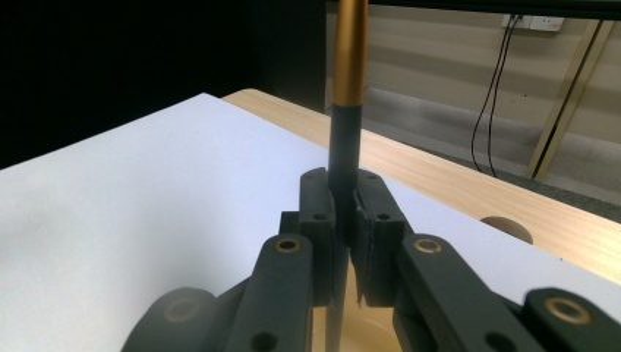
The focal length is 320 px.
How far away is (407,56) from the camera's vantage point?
141.9cm

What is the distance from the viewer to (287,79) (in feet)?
3.979

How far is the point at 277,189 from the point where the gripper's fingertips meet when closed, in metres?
0.254

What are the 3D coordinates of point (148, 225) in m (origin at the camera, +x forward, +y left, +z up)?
(0.332, 0.169, -0.053)

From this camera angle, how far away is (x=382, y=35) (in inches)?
57.36

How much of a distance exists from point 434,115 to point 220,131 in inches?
49.30

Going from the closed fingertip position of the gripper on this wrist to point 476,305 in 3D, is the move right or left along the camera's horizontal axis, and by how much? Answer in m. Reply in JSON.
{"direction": "right", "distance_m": 0.019}

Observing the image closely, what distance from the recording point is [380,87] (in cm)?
160.4

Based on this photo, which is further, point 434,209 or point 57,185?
point 57,185

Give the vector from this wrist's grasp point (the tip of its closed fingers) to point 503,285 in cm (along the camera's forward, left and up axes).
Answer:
(13.3, -14.1, -7.9)

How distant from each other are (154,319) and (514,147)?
1543 millimetres

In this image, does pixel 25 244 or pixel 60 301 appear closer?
pixel 60 301

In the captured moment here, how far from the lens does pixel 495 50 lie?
1.169 meters

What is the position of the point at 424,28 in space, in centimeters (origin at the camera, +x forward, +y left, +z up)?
(131.5, -47.4, 60.6)

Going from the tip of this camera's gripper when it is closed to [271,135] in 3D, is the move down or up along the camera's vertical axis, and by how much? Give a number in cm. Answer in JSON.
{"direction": "up", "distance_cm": 6.3}

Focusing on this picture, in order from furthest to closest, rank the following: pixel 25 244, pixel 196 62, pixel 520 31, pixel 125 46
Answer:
pixel 520 31 → pixel 196 62 → pixel 125 46 → pixel 25 244

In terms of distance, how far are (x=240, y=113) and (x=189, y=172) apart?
0.163m

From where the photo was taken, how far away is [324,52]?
51.93 inches

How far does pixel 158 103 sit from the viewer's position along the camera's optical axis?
2.791ft

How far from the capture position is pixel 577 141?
115.7 cm

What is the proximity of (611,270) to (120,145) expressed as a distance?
591mm

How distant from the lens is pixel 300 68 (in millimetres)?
1243

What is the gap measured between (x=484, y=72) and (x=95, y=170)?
51.97 inches

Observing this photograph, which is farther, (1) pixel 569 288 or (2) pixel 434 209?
(2) pixel 434 209

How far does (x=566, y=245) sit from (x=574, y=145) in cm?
116.9

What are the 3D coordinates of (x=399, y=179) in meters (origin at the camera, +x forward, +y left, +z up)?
(0.390, -0.109, -0.006)

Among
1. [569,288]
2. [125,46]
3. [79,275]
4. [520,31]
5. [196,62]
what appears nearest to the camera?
[569,288]
